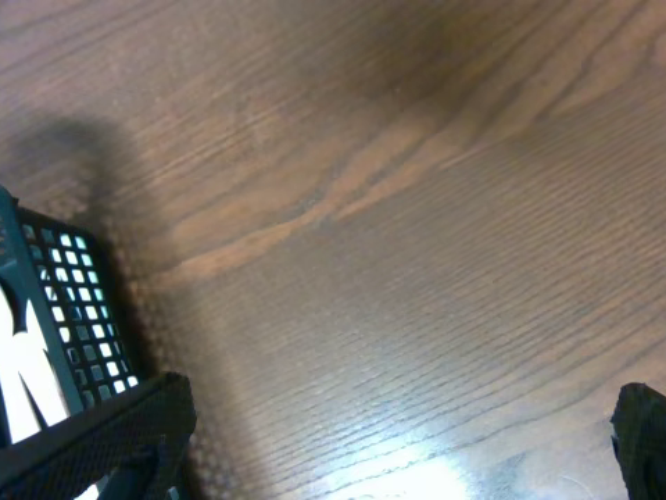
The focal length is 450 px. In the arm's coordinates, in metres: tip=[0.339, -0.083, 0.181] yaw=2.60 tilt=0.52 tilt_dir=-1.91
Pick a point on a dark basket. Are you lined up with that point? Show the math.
Dark basket: pixel (40, 256)
Spot straight below the gripper: (436, 326)
Offset right in the picture ~ -0.217 m
Offset up in the picture ~ 0.041 m
Picture right, in the arm's axes = (cos(yaw), sin(yaw)) = (cos(2.60), sin(2.60)) = (-0.857, 0.516)
Picture up, in the arm's axes = (-sin(yaw), cos(yaw)) = (-0.516, -0.857)
Move = offset right * picture right + offset up * picture up = -0.217 * (-0.857, 0.516) + 0.041 * (-0.516, -0.857) = (0.165, -0.147) m
New position = tip + move = (0.339, -0.083) + (0.165, -0.147) = (0.504, -0.230) m
Distance to move = sqrt(0.165**2 + (-0.147)**2) = 0.221 m
Lined up (within 0.02 m)? 0.221 >= 0.02, so no
